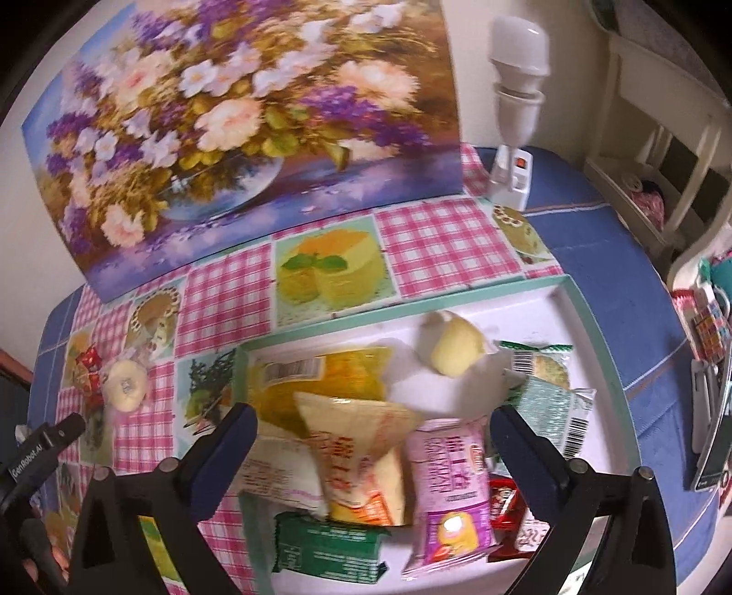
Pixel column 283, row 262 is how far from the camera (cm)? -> 29.0 cm
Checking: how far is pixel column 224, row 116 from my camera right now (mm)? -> 203 mm
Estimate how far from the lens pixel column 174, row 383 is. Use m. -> 0.238 m
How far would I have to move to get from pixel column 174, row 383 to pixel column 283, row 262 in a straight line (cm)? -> 17.9 cm
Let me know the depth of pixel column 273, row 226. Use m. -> 0.307 m
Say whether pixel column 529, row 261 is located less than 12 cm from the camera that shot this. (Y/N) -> N
